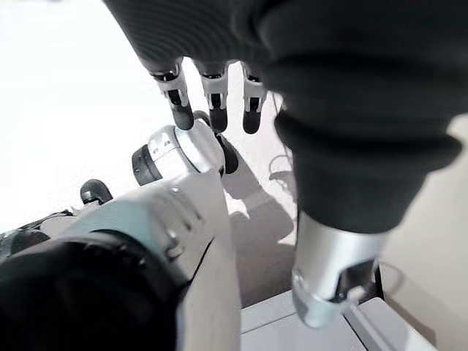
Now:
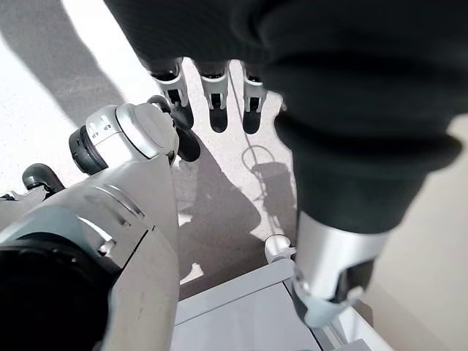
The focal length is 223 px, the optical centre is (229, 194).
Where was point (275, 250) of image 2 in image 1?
hidden
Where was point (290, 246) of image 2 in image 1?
hidden
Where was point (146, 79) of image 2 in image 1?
hidden
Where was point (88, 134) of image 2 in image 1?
[149, 151]
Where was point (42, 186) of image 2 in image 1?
[97, 201]
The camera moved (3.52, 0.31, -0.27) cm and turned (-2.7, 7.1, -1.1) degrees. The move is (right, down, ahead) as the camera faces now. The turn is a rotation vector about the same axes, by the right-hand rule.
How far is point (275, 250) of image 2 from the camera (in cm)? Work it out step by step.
Same point in image 1: hidden, so can't triangulate
Depth ≈ 79.2 cm
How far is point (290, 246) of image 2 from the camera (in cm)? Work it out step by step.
Same point in image 1: hidden, so can't triangulate
Depth ≈ 82.1 cm
